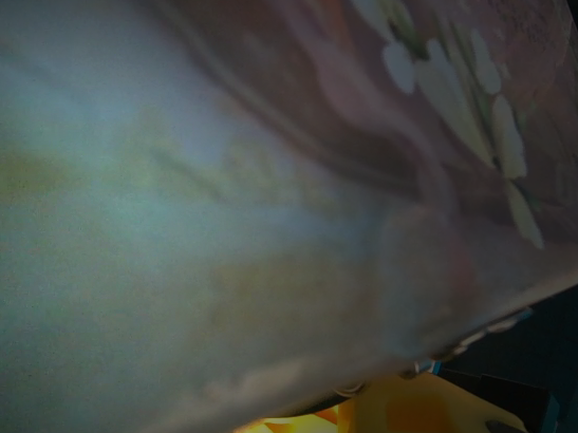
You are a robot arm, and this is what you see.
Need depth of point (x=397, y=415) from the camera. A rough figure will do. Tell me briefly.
Close to 64 mm.

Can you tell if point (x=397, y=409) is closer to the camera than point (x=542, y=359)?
Yes.

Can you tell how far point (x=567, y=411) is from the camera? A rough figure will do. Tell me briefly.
Maybe 564 mm.

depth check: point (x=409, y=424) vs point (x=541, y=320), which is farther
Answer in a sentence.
The farther one is point (x=541, y=320).

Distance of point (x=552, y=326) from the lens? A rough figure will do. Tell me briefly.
Roughly 585 mm.

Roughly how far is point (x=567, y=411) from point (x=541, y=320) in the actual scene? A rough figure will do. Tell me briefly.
Roughly 124 mm in a straight line.

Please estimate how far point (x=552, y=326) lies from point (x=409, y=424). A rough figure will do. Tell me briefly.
Around 648 mm.

